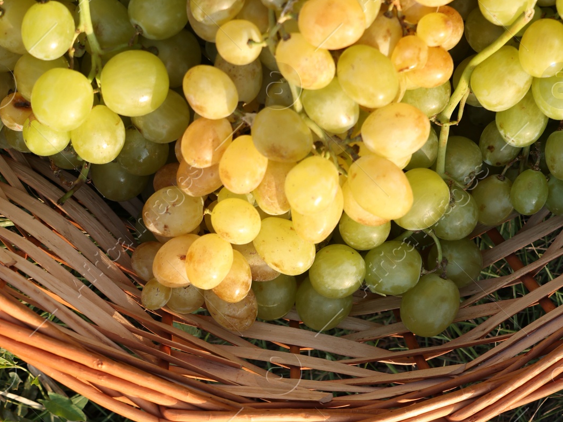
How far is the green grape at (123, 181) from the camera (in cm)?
72.4
